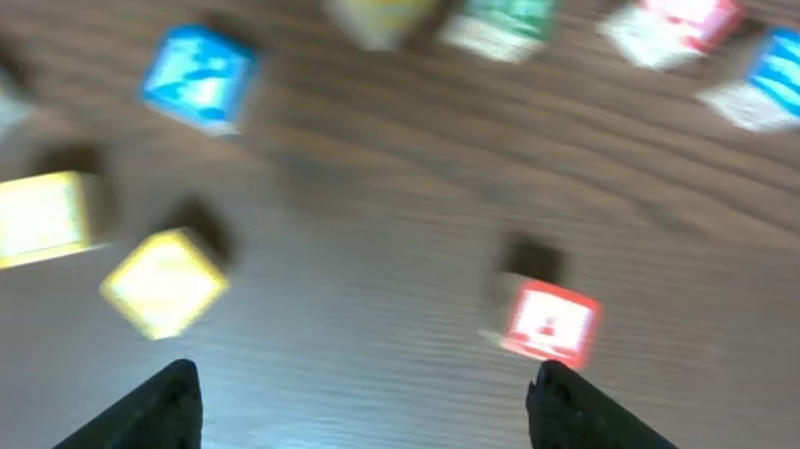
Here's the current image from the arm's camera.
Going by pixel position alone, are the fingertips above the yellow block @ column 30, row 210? No.
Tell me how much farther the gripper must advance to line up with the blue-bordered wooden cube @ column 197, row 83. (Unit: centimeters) Looks like 12.9 cm.
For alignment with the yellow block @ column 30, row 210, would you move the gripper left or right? Left!
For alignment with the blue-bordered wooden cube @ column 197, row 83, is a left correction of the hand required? Yes
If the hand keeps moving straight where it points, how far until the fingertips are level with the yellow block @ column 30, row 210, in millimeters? 101 mm along the approach axis.
